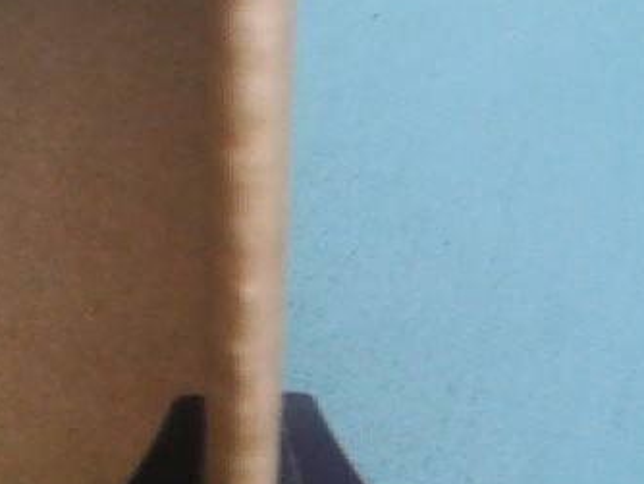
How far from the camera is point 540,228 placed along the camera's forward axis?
0.468 meters

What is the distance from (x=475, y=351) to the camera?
445mm

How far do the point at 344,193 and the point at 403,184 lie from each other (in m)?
0.030

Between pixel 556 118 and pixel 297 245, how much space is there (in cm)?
14.6

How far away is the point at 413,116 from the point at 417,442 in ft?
0.528

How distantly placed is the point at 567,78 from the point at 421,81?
0.242 ft

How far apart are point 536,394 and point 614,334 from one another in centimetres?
4.7

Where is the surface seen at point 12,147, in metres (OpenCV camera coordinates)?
(-0.054, -0.017, 0.162)

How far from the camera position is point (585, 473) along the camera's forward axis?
1.411 feet

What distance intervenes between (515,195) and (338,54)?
4.50 inches

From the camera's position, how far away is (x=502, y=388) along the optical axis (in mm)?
440

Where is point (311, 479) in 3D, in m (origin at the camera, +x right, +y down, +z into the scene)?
(-0.001, 0.024, 0.097)

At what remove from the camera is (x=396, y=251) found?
0.458 meters

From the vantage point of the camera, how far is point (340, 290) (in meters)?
0.450

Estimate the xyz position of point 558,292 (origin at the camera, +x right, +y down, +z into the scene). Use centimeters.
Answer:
(10.9, 2.3, 45.8)

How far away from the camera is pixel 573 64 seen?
0.499 meters

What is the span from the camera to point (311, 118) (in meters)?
0.479

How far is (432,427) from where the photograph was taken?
431 millimetres
